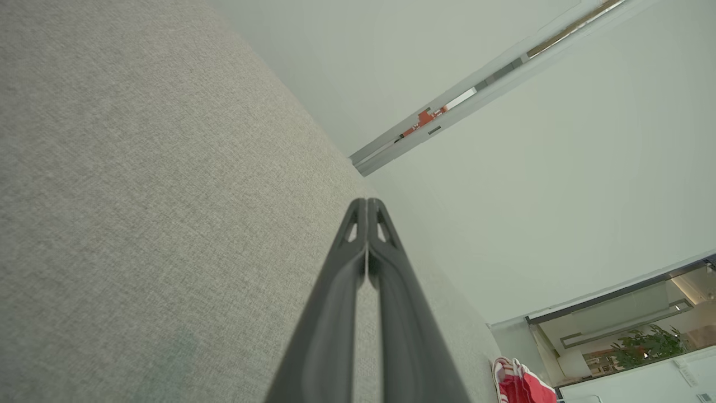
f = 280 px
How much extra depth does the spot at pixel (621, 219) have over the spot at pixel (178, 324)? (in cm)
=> 69.3
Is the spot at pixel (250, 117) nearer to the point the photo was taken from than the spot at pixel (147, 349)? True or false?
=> False.
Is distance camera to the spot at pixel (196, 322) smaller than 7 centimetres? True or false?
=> False.
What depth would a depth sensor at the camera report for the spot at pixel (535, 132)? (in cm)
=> 71.1
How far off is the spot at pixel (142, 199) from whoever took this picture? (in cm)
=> 16.0
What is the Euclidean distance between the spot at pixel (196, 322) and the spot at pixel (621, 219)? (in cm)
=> 115.7
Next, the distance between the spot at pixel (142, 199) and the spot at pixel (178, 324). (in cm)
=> 7.6
